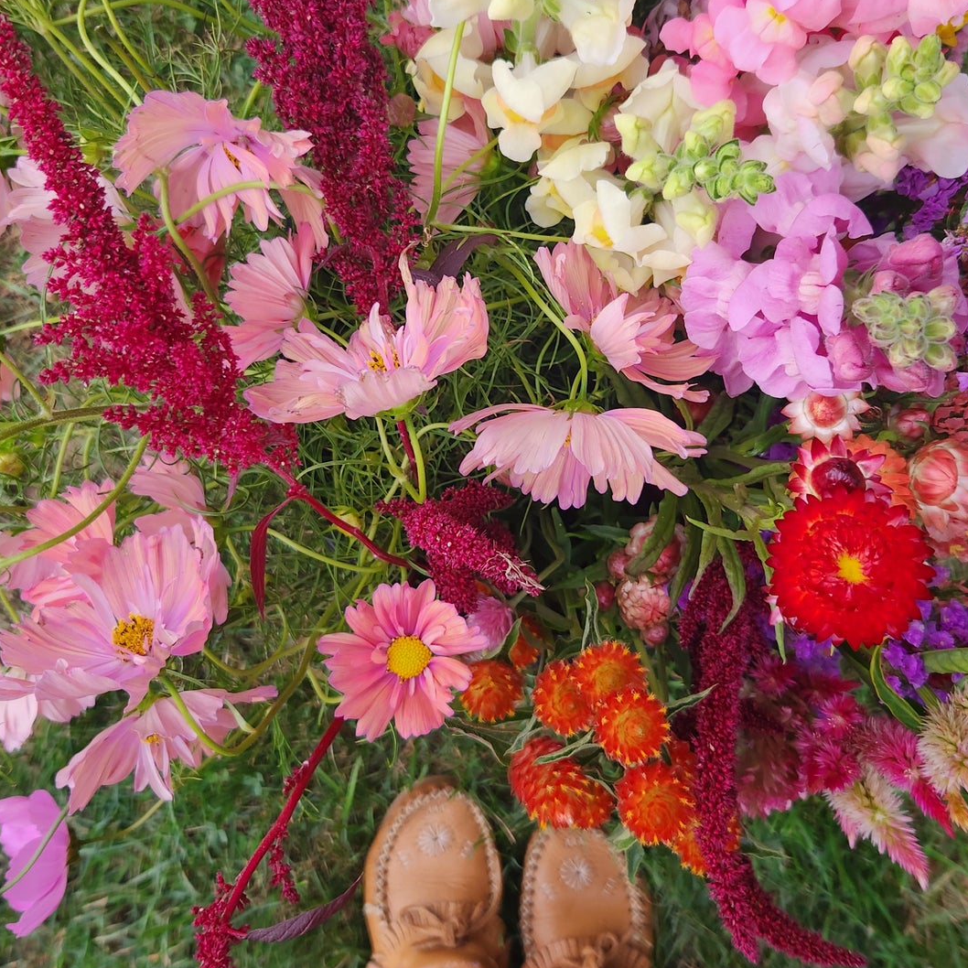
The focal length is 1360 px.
| the red amaranth plume located at (331, 66) depth value | 43.0 cm |
| the tan moccasin shoe located at (435, 919) depth value | 81.0 cm |
| the pink cosmos flower located at (575, 450) depth value | 45.8 cm |
| the pink cosmos flower located at (575, 450) ↔ the red amaranth plume located at (331, 66) distance | 14.7 cm |
| approx. length of the pink cosmos flower located at (575, 450) | 8.3 cm |
